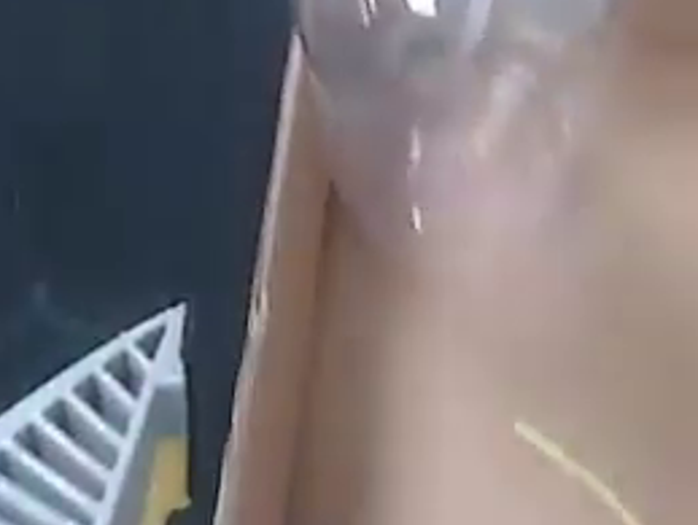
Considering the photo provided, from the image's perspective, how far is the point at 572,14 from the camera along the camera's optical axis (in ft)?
0.422

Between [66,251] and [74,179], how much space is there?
1.3 centimetres

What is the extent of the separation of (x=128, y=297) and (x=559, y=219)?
0.251 ft

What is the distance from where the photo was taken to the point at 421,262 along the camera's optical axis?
0.209m

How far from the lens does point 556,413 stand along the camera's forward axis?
0.206 meters

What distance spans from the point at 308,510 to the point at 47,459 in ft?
0.340

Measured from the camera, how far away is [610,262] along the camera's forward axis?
0.209 metres

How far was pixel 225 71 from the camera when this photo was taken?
22.4cm

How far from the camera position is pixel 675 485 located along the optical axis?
20.2cm

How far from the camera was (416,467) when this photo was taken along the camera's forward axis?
20.6cm

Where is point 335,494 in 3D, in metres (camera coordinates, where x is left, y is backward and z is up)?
(0.002, -0.206, -0.038)

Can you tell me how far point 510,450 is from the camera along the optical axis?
20.5 cm

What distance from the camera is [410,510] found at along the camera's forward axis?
0.205 meters

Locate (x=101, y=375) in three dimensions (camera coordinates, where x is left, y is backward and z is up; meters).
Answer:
(0.023, -0.114, -0.010)

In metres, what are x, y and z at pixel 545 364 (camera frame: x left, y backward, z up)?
(-0.033, -0.207, -0.017)
